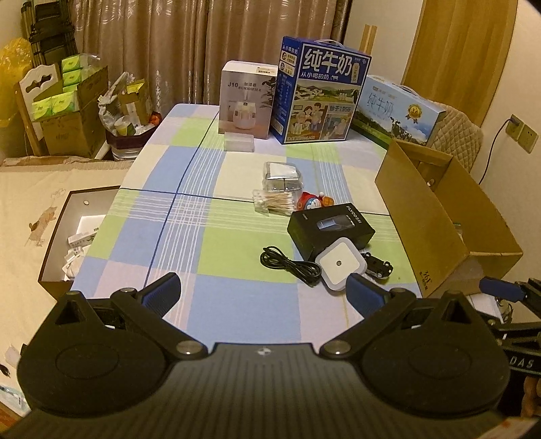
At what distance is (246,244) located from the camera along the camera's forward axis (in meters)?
0.398

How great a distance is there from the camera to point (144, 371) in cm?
4.6

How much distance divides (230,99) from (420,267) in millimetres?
548

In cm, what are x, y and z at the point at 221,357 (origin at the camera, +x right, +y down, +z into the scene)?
(-1.1, 3.6, 5.6)

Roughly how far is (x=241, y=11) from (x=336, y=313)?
1563 millimetres

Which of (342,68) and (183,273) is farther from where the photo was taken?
(342,68)

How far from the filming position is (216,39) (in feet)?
4.015

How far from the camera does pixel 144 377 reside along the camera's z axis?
0.146 ft

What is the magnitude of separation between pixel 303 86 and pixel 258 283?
44.8 centimetres

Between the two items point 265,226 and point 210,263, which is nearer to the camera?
point 210,263

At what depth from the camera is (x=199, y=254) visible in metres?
0.371

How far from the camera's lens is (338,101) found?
600 mm

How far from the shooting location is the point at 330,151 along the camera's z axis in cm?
64.9

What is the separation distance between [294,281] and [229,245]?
11.5 cm

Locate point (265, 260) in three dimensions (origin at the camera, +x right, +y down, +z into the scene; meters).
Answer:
(0.003, 0.070, 0.372)

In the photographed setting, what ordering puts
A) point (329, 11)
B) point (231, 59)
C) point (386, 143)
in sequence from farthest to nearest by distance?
1. point (231, 59)
2. point (329, 11)
3. point (386, 143)

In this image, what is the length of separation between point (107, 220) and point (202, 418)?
17.30 inches

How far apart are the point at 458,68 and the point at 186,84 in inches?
59.60

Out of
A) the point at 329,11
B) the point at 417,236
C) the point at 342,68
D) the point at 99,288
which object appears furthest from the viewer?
the point at 329,11

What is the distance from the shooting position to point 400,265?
15.81 inches

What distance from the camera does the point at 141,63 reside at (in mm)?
1301

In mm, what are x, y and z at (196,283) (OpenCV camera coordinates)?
(-93, 96, 333)

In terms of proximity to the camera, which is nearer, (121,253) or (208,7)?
(121,253)
